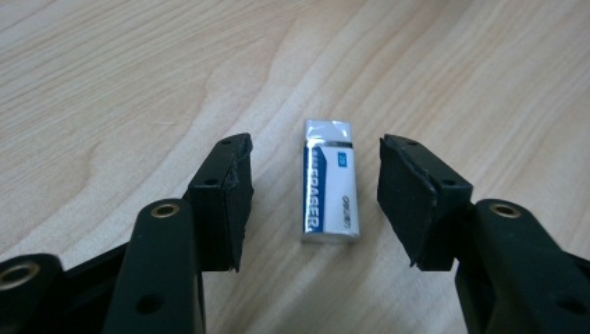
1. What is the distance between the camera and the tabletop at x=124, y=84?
Approximately 125 mm.
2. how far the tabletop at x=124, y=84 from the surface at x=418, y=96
Approximately 127 mm.
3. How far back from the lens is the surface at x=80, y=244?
Approximately 95 mm.
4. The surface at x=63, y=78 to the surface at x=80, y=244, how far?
Approximately 74 mm.
